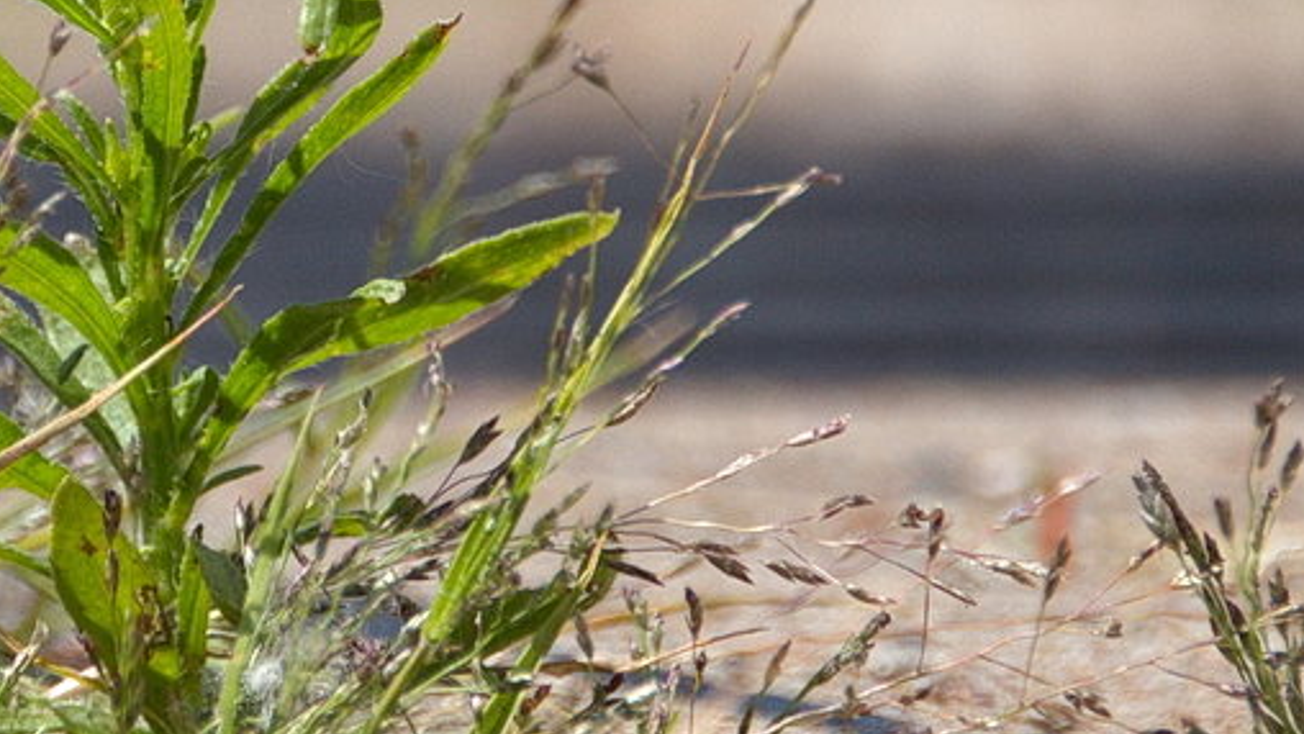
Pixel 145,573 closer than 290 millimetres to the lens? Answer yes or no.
No.
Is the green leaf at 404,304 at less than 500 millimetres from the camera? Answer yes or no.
No.
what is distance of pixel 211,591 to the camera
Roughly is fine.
Approx. 588 millimetres.
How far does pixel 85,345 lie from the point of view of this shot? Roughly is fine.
Approx. 601 millimetres.
